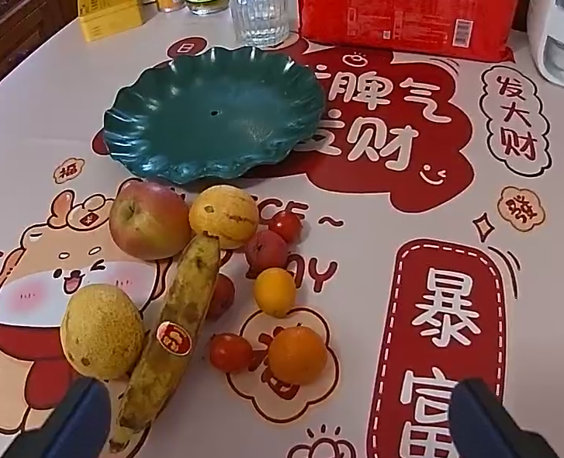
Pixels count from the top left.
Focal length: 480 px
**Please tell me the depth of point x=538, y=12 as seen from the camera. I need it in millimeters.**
roughly 512 mm

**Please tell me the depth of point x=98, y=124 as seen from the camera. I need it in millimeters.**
roughly 530 mm

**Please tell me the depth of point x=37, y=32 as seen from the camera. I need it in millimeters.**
roughly 1494 mm

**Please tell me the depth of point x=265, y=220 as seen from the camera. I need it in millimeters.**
roughly 417 mm

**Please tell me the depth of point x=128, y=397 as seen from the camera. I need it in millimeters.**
roughly 282 mm

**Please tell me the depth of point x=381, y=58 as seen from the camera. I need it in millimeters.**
roughly 585 mm

